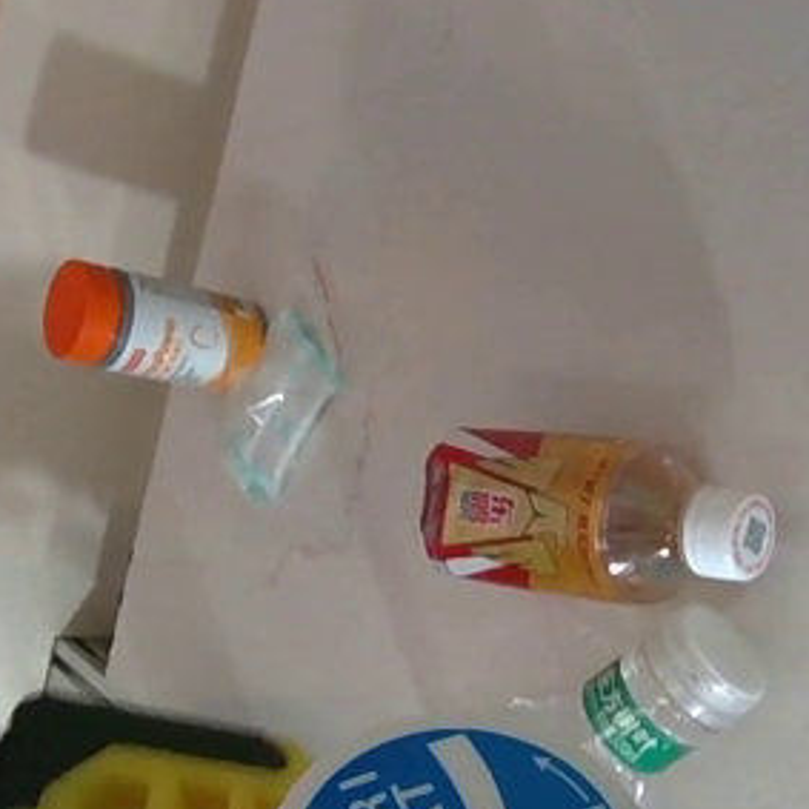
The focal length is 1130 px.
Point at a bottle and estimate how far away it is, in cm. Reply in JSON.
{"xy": [527, 510], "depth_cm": 39.4}
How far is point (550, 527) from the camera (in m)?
0.39
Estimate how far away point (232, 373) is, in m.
0.61
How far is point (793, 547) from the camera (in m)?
0.38
